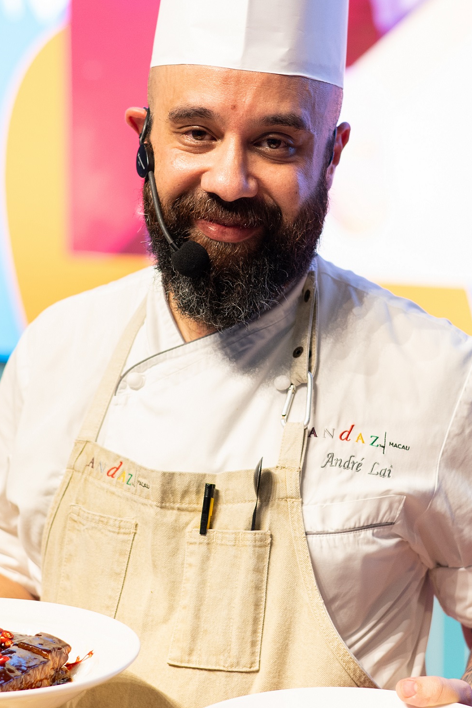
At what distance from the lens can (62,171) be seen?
3909mm

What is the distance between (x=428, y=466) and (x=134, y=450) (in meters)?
0.32

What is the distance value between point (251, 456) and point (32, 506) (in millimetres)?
275

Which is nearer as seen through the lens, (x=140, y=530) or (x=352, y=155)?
(x=140, y=530)

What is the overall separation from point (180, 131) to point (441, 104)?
1.86 m

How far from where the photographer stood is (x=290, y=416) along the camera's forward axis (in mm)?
1377

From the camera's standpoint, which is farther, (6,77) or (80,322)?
(6,77)

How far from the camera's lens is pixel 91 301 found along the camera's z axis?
5.12 feet

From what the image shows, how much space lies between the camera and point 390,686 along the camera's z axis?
1.35 meters

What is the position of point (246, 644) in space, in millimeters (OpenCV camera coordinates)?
(10, 291, 1301)

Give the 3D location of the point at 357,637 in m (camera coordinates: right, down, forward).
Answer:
(0.12, 0.29, 1.33)

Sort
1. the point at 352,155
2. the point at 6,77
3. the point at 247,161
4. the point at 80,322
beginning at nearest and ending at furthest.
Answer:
the point at 247,161 → the point at 80,322 → the point at 352,155 → the point at 6,77

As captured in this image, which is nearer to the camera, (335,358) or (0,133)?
(335,358)

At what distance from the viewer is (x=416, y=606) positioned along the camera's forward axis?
1401 mm

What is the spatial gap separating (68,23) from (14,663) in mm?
2907

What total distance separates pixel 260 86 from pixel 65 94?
2.62 metres

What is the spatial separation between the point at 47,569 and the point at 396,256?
1.93 m

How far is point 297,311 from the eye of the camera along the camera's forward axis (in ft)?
4.74

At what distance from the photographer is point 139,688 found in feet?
4.36

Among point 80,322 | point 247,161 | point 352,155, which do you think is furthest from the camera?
point 352,155

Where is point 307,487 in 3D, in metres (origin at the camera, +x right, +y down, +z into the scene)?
(0.07, 0.14, 1.34)

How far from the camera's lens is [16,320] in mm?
4083

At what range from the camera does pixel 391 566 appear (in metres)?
1.35
